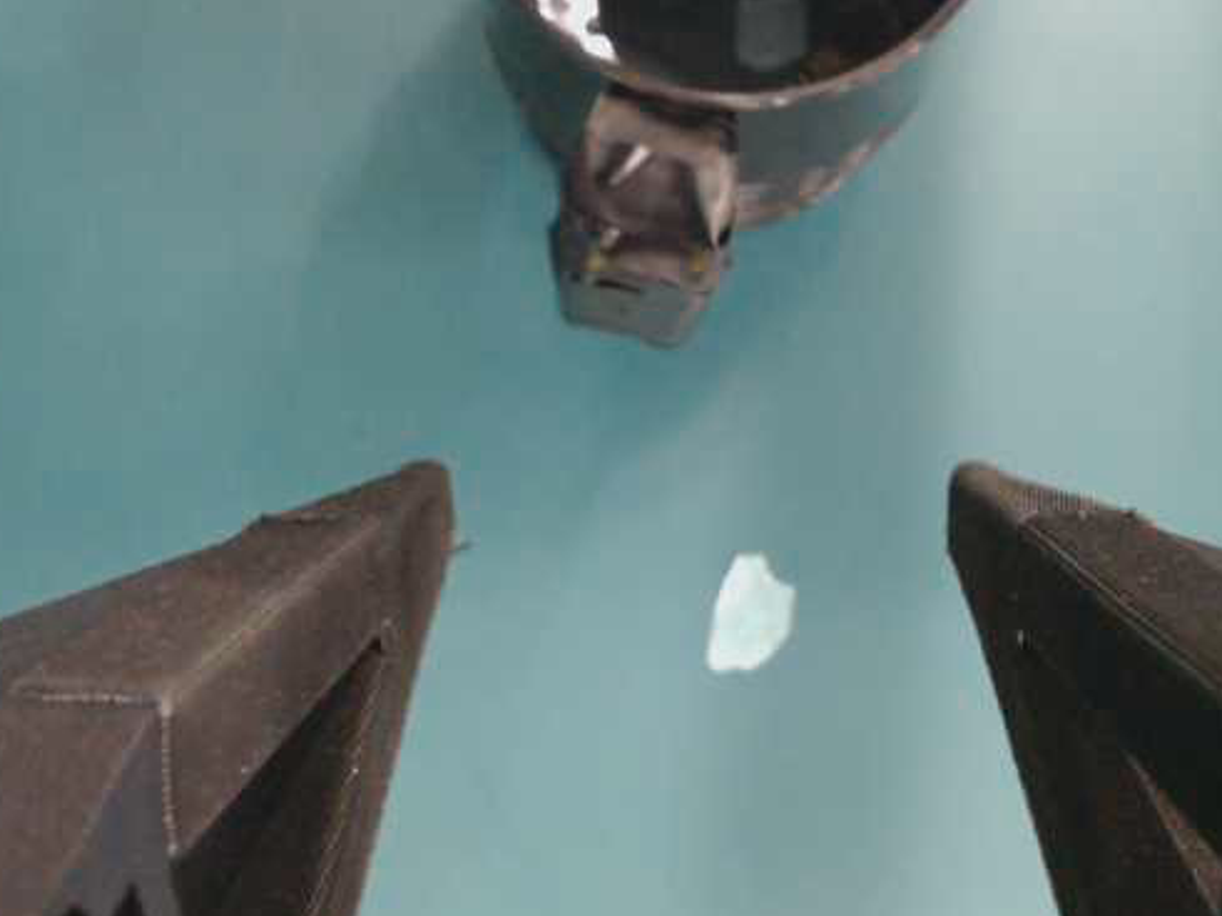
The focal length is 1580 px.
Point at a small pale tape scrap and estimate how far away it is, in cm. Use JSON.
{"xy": [752, 616], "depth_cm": 24.4}
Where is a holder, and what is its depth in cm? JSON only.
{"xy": [810, 133], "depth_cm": 20.0}
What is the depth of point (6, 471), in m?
0.240
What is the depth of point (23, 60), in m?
0.251
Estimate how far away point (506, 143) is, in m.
0.253
